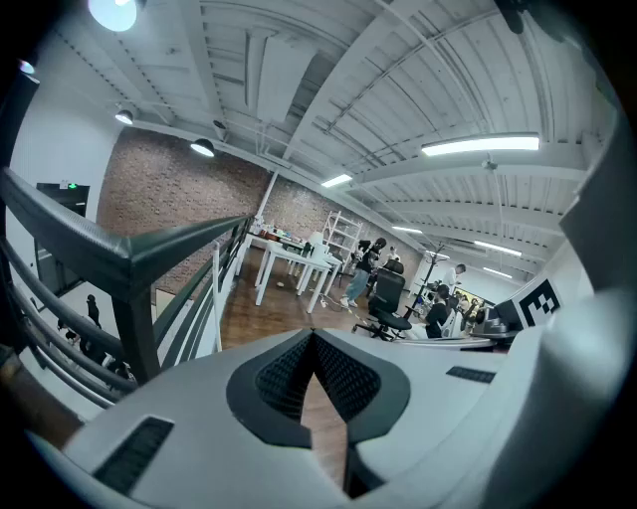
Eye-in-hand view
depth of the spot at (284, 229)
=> about 4.58 m
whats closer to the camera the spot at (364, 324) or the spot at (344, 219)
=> the spot at (364, 324)
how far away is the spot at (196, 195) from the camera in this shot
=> about 3.28 m
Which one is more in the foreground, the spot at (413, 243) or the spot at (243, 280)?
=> the spot at (243, 280)
